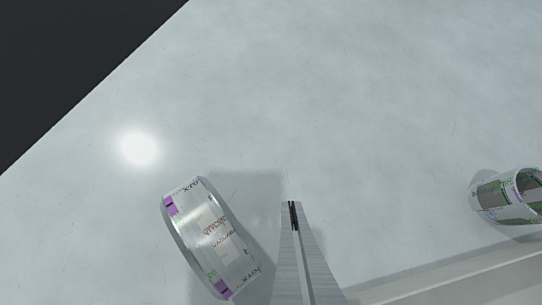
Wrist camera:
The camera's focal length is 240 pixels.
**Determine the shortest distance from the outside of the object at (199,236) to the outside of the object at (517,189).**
roughly 0.237 metres

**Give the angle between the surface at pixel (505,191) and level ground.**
roughly 89°

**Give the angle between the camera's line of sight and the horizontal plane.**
roughly 65°

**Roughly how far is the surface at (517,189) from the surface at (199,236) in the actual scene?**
roughly 0.328 metres

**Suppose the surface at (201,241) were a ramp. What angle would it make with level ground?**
roughly 8°

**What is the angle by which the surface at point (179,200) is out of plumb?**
roughly 54°

